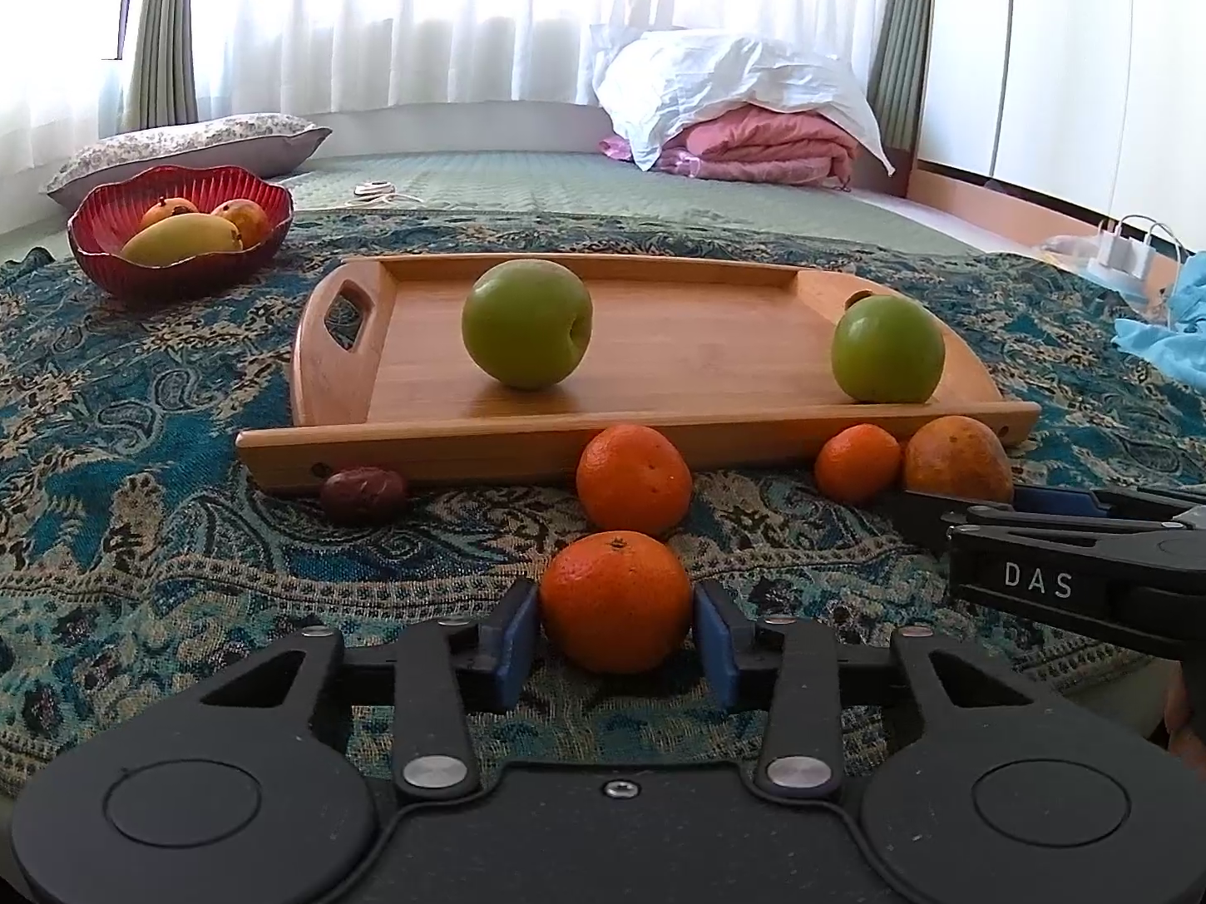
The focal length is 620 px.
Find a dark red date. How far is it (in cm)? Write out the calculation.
Location: (363, 494)
Endpoints: (361, 467), (366, 524)
Apparent size = √((366 - 361)² + (524 - 467)²) = 57 px
True size ≈ 1.9 cm
Distance = focal length · true size / apparent size = 620 · 1.9 / 57 = 20.7 cm
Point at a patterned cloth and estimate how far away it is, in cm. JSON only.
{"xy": [126, 434], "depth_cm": 22.7}
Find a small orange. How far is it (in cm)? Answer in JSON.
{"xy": [616, 600], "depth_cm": 13.9}
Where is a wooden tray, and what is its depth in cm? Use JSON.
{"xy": [691, 359], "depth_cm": 33.1}
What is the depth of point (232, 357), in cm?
29.9
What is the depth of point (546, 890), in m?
0.044
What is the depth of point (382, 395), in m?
0.263
